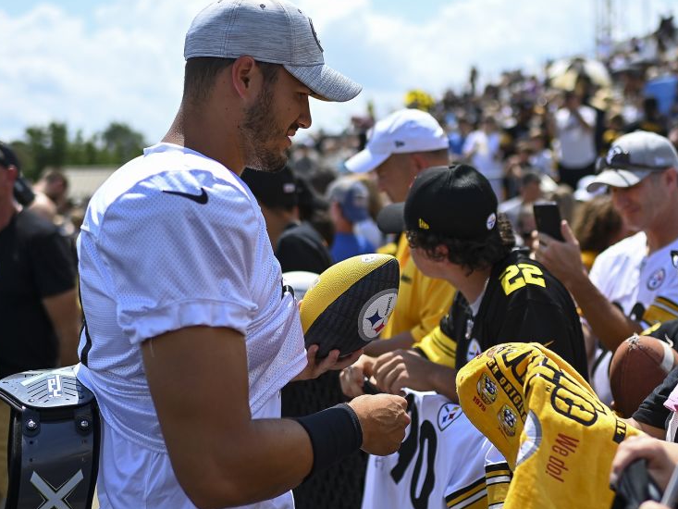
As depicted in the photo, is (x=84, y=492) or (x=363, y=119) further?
(x=363, y=119)

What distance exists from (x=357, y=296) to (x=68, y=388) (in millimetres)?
744

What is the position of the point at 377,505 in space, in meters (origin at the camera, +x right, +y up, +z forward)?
(0.13, -0.86, 3.11)

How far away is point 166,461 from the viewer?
1910 millimetres

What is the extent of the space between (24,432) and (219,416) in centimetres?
58

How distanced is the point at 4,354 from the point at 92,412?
2.78 meters

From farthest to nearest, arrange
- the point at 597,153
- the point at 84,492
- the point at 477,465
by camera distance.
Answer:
the point at 597,153 → the point at 477,465 → the point at 84,492

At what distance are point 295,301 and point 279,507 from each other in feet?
1.54

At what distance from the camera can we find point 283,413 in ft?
13.4

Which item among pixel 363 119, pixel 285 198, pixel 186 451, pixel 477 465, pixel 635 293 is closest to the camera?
pixel 186 451

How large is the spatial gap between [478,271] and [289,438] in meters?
1.48

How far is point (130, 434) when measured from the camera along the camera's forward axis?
6.47 feet

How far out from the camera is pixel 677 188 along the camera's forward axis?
4.36m

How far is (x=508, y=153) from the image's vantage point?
16.4 m

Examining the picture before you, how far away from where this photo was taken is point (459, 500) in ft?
9.15

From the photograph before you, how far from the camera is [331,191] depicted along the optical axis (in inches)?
319

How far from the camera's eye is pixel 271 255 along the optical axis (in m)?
1.95

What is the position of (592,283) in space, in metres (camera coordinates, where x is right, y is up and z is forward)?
(1.05, -0.12, 3.70)

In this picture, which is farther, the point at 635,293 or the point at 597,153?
the point at 597,153

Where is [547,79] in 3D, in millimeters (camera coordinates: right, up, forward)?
(7006, 5905, 30161)

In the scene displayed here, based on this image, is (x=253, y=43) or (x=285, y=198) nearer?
(x=253, y=43)

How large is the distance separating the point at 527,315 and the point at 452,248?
0.39 metres

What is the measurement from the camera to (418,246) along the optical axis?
321cm
